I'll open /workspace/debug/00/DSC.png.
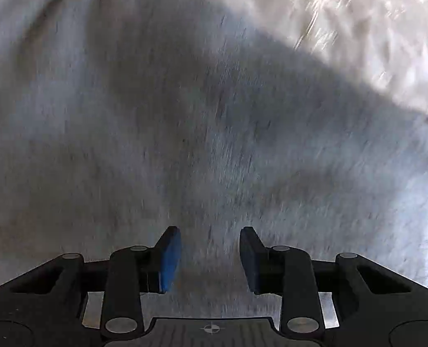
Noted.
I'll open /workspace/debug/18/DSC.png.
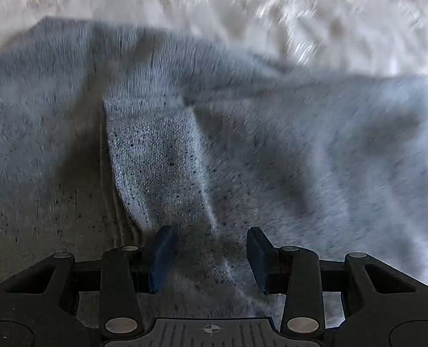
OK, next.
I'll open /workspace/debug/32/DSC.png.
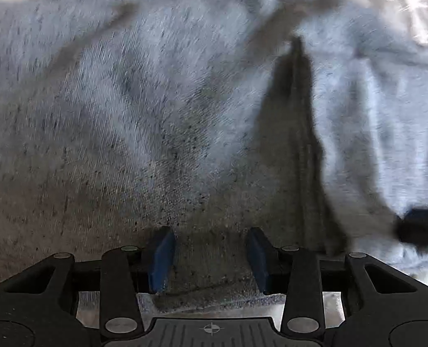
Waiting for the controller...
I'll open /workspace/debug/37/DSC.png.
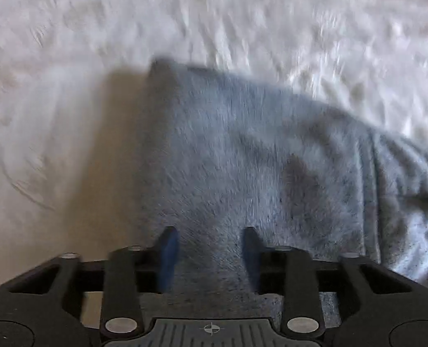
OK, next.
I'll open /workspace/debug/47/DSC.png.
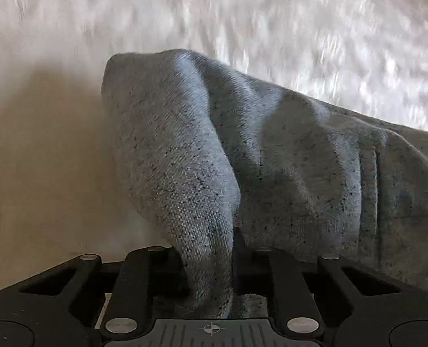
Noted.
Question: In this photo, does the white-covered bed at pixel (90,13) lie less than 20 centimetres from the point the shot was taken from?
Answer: Nope

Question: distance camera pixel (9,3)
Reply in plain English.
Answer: The depth is 23.3 centimetres.

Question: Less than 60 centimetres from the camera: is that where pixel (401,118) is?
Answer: Yep

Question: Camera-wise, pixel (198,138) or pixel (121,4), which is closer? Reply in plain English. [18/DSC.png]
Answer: Pixel (198,138) is nearer.

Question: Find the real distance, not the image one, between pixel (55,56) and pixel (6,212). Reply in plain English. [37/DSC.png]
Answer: 18.1 centimetres or so.

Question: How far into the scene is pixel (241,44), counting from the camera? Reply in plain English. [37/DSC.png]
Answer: About 32.5 centimetres.

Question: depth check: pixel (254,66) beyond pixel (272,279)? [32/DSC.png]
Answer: Yep

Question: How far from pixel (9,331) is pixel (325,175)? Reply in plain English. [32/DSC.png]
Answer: Roughly 15.0 centimetres.

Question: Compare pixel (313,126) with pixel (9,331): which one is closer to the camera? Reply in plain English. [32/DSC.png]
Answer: Pixel (9,331) is closest.

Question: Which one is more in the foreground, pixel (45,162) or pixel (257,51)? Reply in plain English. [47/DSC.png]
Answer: Pixel (45,162) is closer.

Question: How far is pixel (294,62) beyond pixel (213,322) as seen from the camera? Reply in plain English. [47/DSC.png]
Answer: 26.8 centimetres, approximately.

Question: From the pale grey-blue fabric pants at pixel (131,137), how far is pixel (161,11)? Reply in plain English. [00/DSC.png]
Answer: I'd say 10.0 centimetres.

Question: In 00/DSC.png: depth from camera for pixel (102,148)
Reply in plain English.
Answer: Close to 17.3 centimetres.

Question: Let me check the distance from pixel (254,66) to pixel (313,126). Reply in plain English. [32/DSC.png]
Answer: 5.0 centimetres

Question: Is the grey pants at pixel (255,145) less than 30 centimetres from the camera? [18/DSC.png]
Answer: Yep

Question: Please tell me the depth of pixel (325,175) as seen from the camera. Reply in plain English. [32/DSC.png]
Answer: It's roughly 15.4 centimetres from the lens.

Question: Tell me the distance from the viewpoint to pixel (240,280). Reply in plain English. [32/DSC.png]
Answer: About 14.0 centimetres.

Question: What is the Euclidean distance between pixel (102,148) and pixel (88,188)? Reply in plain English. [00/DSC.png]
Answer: Looks like 2.5 centimetres.

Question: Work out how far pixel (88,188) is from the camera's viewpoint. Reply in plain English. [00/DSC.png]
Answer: About 16.6 centimetres from the camera.

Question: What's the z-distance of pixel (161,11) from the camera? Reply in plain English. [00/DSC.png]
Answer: 19.9 centimetres from the camera.

